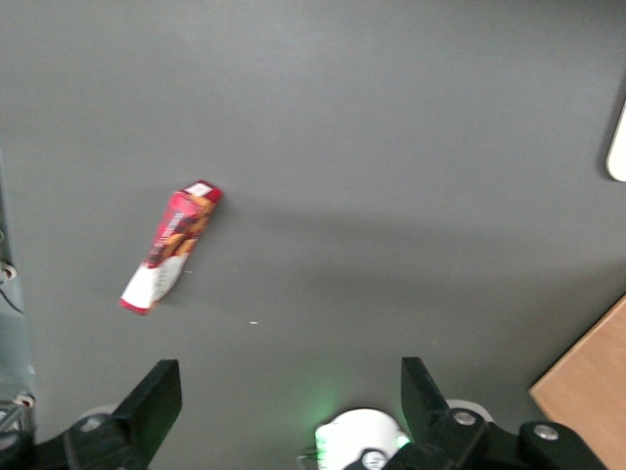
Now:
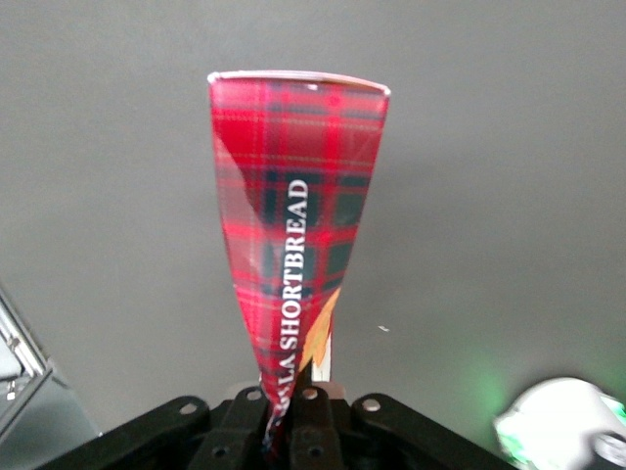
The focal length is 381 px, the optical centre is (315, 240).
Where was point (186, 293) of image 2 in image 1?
[126, 247]
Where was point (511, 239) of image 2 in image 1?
[357, 292]
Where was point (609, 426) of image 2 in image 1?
[383, 449]
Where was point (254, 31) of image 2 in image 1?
[224, 102]
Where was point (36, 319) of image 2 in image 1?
[17, 227]
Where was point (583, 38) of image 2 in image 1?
[427, 179]
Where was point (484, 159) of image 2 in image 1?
[350, 231]
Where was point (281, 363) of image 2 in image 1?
moved
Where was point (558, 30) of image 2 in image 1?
[412, 169]
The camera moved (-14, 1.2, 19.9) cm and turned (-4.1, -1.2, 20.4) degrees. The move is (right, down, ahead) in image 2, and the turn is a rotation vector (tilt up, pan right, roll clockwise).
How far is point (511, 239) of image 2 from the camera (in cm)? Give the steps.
Same point in image 1: (357, 292)
Lens distortion: small
Corrected for the turn = (357, 292) rotated by (4.1, 1.2, -20.4) degrees = (375, 246)
Shift in x = 375 − 511 = -136 px
Pixels from centre = 375 − 315 = 60 px
Depth = (focal length × move right − pixels from centre × move ahead) / shift = (381 × (-14) − 60 × 19.9) / (-136) = (-5334 − 1194) / (-136) = -6528 / (-136) = 48.0 cm
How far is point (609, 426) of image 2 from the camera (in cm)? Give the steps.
Same point in image 1: (383, 449)
Lens distortion: small
Corrected for the turn = (383, 449) rotated by (4.1, 1.2, -20.4) degrees = (451, 380)
Shift in x = 451 − 609 = -158 px
Pixels from centre = 451 − 315 = 136 px
Depth = (focal length × move right − pixels from centre × move ahead) / shift = (381 × (-14) − 136 × 19.9) / (-158) = (-5334 − 2706.4) / (-158) = -8040.4 / (-158) = 50.9 cm
